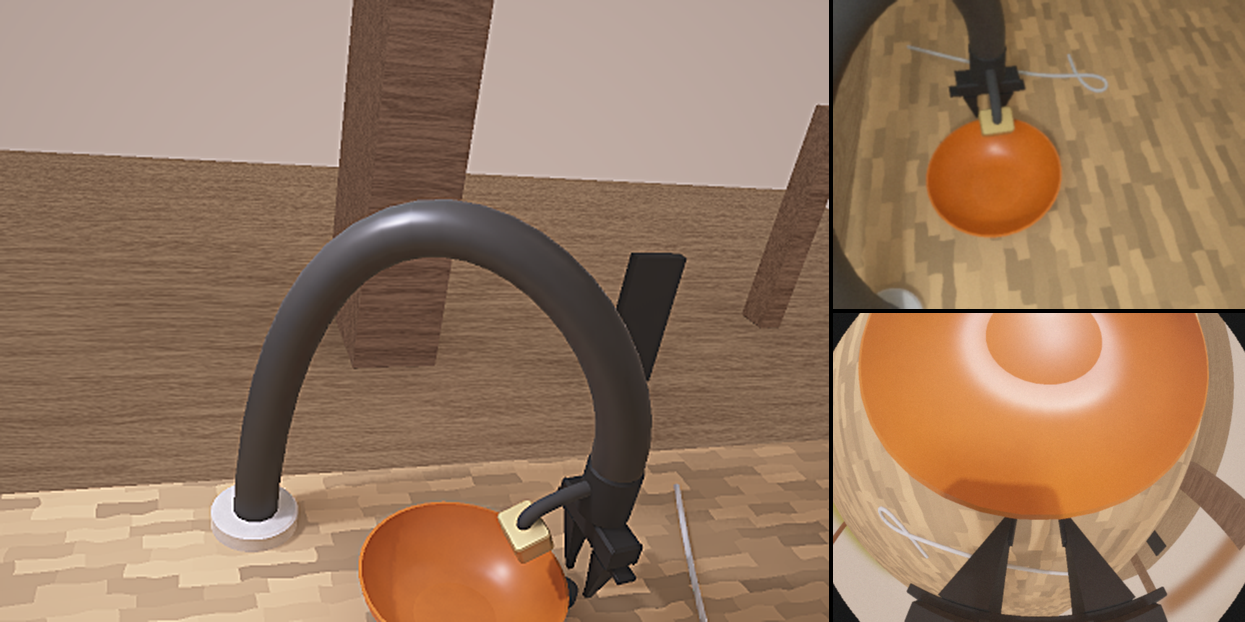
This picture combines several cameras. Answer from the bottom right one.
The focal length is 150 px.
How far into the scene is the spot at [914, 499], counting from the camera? 11.7 cm
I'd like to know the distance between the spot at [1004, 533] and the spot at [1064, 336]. 13.0 cm
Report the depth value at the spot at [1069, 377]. 8.3 cm
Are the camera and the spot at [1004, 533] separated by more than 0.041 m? yes
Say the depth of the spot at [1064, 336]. 6.9 cm
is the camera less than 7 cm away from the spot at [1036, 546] no
